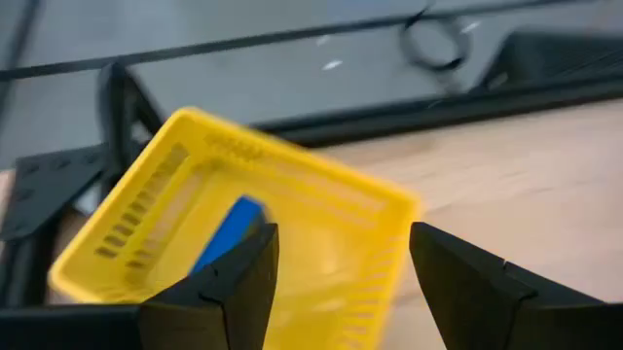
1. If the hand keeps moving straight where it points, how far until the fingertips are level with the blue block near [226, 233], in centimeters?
6.6 centimeters.
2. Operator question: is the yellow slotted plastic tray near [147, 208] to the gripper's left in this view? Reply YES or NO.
YES.
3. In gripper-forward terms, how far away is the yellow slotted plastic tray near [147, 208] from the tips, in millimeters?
79 millimeters.
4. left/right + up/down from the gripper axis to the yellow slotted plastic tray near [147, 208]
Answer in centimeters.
11.4 centimeters left / 2.8 centimeters down.
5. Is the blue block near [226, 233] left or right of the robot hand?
Left.
